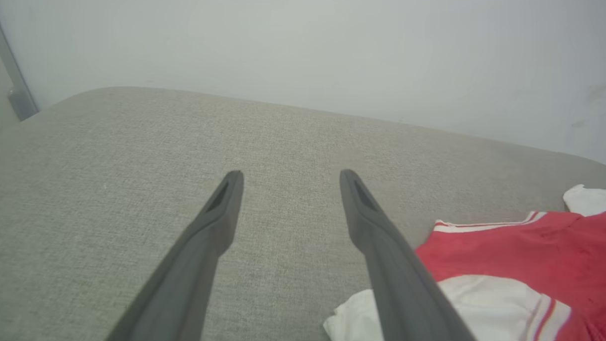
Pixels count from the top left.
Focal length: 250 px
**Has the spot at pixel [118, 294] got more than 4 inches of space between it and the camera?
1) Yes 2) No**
1)

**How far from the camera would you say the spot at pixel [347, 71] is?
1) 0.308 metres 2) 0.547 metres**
2)

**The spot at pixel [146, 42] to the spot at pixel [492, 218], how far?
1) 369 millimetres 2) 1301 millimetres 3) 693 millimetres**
3)

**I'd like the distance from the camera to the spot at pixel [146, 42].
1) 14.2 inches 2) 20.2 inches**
2)

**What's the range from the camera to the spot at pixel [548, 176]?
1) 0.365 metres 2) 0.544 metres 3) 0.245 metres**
1)

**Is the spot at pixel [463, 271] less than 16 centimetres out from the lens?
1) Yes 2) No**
2)

